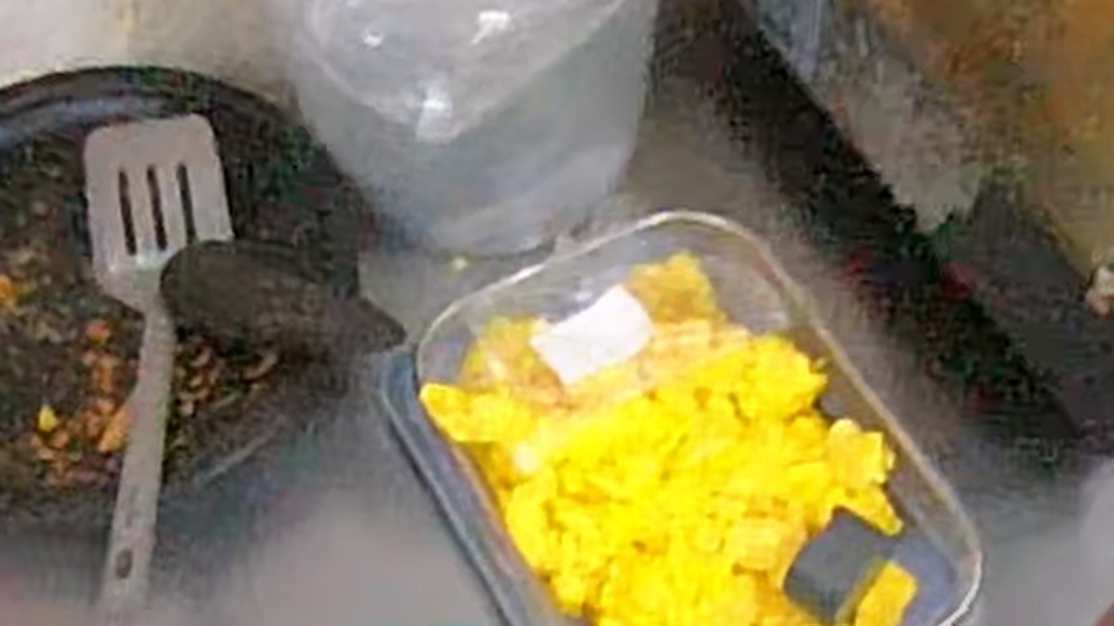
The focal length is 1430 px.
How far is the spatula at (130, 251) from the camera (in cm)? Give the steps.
Edge pixels: (115, 123), (136, 604)
Physical size: about 24.6 cm
Size in pixels = sqrt((136 - 115)^2 + (604 - 123)^2) = 481 px
Distance from the camera = focal length * physical size / size in pixels = 1430 * 24.6 / 481 = 73.1 cm
